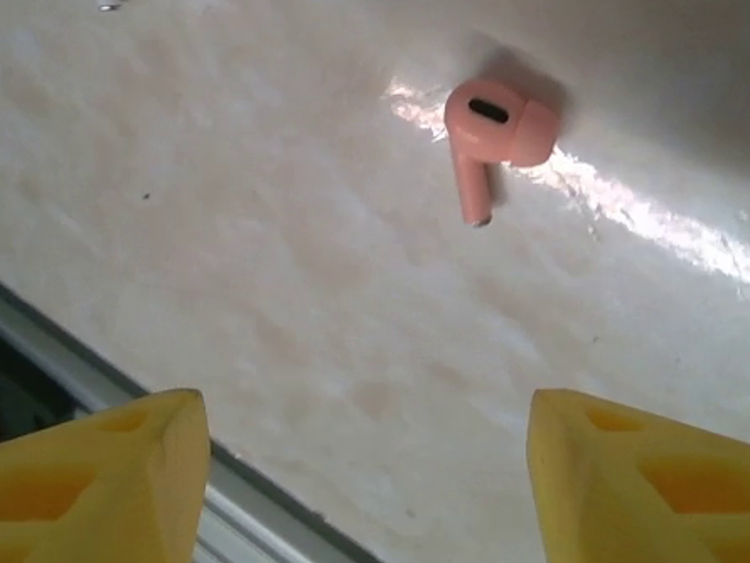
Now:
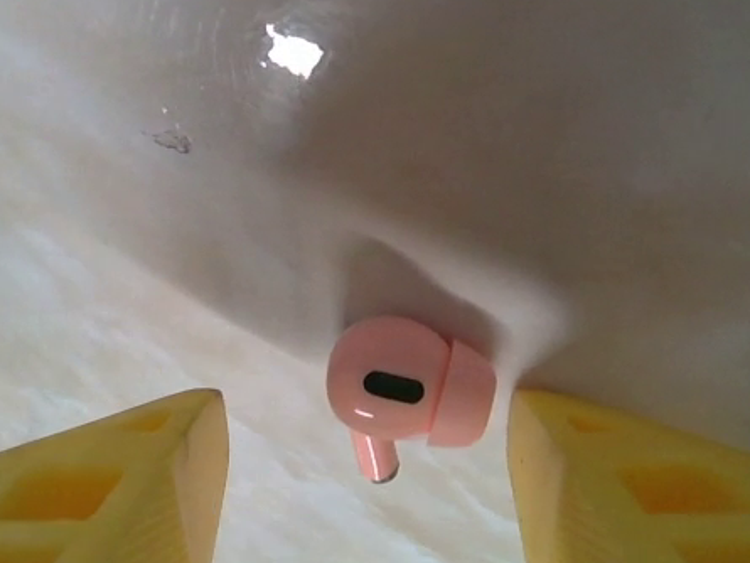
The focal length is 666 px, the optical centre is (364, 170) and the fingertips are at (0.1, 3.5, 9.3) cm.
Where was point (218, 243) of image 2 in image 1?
[376, 56]
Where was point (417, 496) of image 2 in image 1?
[504, 262]
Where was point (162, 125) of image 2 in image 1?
out of view
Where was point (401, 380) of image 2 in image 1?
[493, 107]
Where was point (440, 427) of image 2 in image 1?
[520, 144]
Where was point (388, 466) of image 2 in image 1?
[483, 209]
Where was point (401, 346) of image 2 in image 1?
[494, 94]
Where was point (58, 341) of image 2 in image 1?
[248, 165]
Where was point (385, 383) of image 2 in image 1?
[482, 107]
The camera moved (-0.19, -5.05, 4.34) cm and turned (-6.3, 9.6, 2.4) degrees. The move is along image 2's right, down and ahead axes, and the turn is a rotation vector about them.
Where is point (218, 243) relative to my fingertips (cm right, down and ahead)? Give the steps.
In image 1: (376, 56)
Lens distortion: small
Corrected for the turn = (376, 56) rotated by (6.3, -9.6, -2.4) degrees = (256, -21)
Parallax in y = -21 - 243 = -264 px
Pixels from centre = -21 - 170 = -191 px
Depth = (focal length · move down - pixels from centre · move ahead) / parallax = (666 · (-5.05) - (-191) · 4.34) / (-264) = (-3363.3 - (-828.94)) / (-264) = -2534.36 / (-264) = 9.6 cm
Right of the camera = (x - centre x) · depth / focal length = (218 - 364) · 9.6 / 666 = -2.1 cm
Down from the camera = (y - centre y) · depth / focal length = (243 - 170) · 9.6 / 666 = 1.1 cm
From the fingertips = (right, down, depth) - fingertips = (-2.1, 1.1, 9.6) - (0.1, 3.5, 9.3) = (-2.2, -2.4, 0.3) cm
Between the fingers? no
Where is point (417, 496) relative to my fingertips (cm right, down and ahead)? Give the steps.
In image 1: (504, 262)
Lens distortion: small
Corrected for the turn = (504, 262) rotated by (6.3, -9.6, -2.4) degrees = (392, 183)
Parallax in y = 183 - 496 = -313 px
Pixels from centre = 183 - 170 = 13 px
Depth = (focal length · move down - pixels from centre · move ahead) / parallax = (666 · (-5.05) - 13 · 4.34) / (-313) = (-3363.3 - 56.42) / (-313) = -3419.72 / (-313) = 10.9 cm
Right of the camera = (x - centre x) · depth / focal length = (417 - 364) · 10.9 / 666 = 0.9 cm
Down from the camera = (y - centre y) · depth / focal length = (496 - 170) · 10.9 / 666 = 5.3 cm
From the fingertips = (right, down, depth) - fingertips = (0.9, 5.3, 10.9) - (0.1, 3.5, 9.3) = (0.8, 1.8, 1.6) cm
Between the fingers? no
